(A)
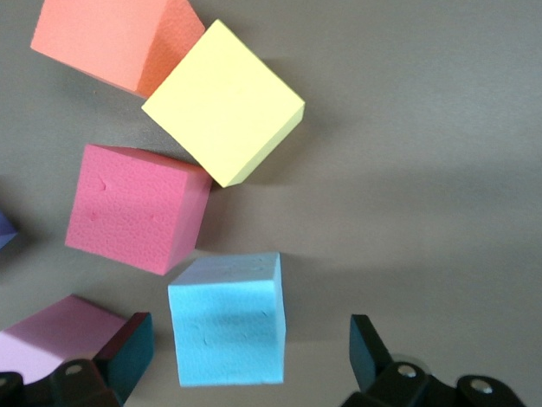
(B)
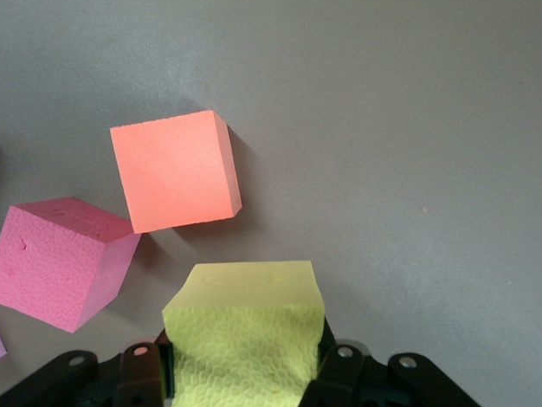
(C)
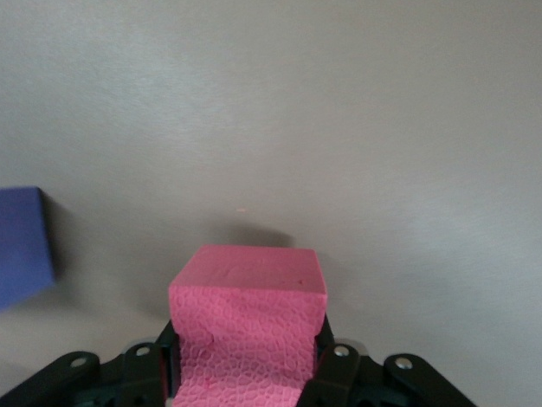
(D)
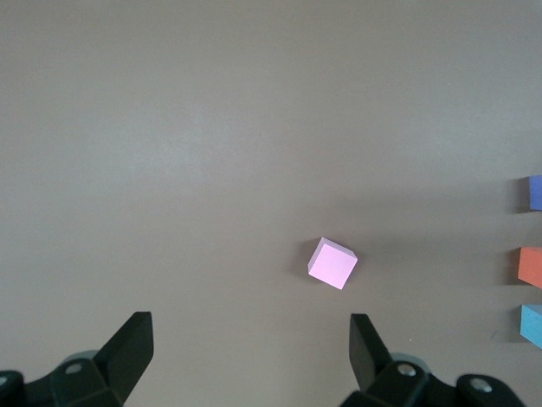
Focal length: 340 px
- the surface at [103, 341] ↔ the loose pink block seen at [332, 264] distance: 48 cm.
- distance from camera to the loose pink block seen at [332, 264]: 57 cm.
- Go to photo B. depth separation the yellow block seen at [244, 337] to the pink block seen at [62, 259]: 7 cm.
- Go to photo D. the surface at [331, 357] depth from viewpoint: 65 cm.
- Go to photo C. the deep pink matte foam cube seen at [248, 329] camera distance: 12 cm.
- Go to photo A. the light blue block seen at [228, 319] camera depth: 18 cm.
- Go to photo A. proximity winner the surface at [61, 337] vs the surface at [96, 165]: The surface at [96, 165].
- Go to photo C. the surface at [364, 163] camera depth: 19 cm.
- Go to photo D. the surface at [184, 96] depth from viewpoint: 61 cm.
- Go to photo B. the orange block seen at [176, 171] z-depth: 19 cm.
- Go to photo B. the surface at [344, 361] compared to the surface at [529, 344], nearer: The surface at [344, 361].
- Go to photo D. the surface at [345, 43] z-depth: 59 cm.
